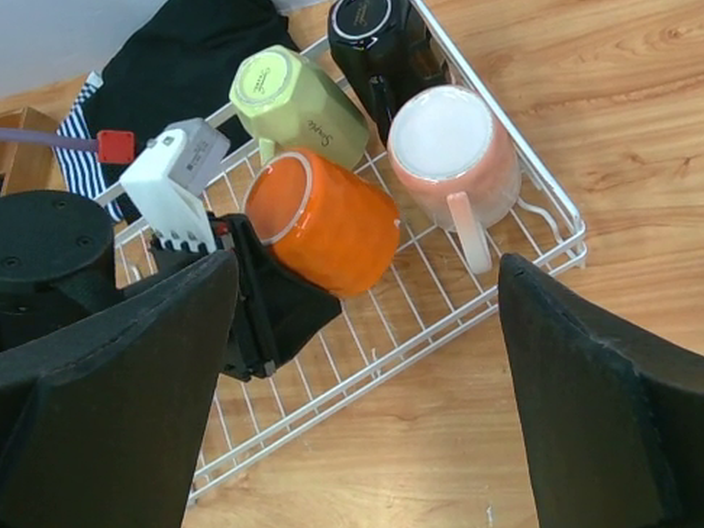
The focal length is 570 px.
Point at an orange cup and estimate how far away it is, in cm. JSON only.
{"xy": [330, 227], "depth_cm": 36.2}
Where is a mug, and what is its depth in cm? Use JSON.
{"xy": [449, 150], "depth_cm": 37.8}
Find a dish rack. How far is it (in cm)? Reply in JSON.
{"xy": [428, 299], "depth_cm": 48.6}
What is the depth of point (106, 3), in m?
0.64
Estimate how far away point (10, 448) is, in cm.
6.2
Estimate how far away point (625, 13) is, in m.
0.52
